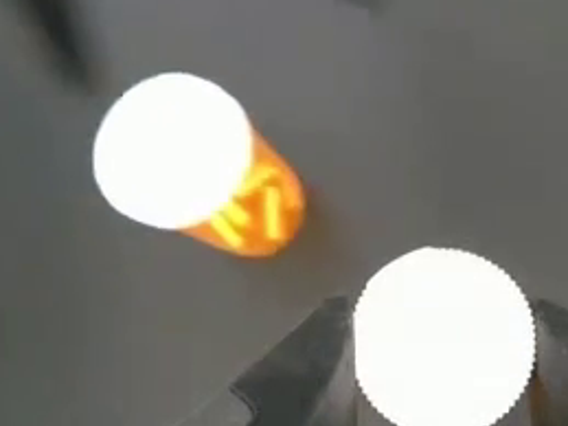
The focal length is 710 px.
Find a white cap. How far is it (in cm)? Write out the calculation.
Position in the image: (172, 154)
Opposite edges: (133, 218), (211, 83)
Span in pixels = √((211 - 133)² + (218 - 83)²) = 156 px
Physical span ≈ 4.5 cm
Distance from the camera = focal length · physical span / span in pixels = 710 · 4.5 / 156 = 20.5 cm
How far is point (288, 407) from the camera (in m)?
0.07
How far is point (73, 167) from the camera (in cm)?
29.5
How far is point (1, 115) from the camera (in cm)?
31.1
